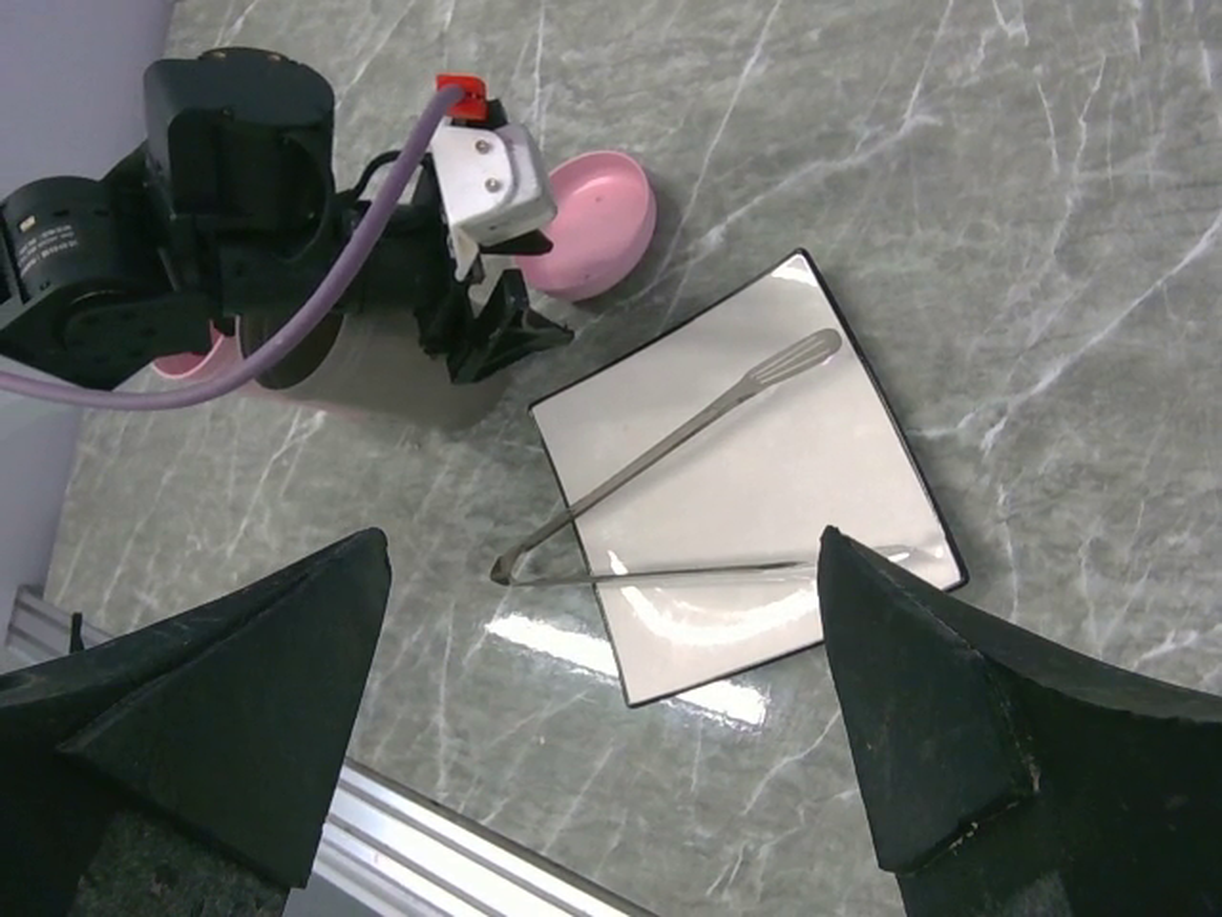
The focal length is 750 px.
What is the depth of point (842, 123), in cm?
47.2
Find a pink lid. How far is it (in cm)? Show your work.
Location: (600, 230)
Endpoints: (564, 298), (622, 153)
Apparent span = sqrt((622 - 564)**2 + (298 - 153)**2) = 156 px
Real span ~ 11.2 cm
Distance from the camera = focal length * real span / apparent span = 750 * 11.2 / 156 = 53.8 cm
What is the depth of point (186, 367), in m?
0.516
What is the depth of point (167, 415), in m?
0.768
